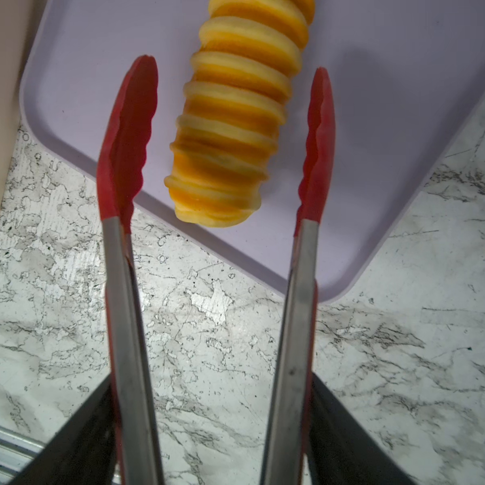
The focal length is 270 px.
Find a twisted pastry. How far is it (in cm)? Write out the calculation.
Location: (247, 59)
Edge pixels: (184, 93), (286, 120)
Apparent span = sqrt((286 - 184)^2 + (120 - 93)^2) = 106 px
Actual span ≈ 5.6 cm
Distance from the camera = focal length * actual span / apparent span = 270 * 5.6 / 106 = 14.3 cm
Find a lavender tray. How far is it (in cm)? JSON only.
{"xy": [412, 57], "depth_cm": 17.6}
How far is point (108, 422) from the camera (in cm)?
8.2
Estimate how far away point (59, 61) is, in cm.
19.2
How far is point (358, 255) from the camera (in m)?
0.202
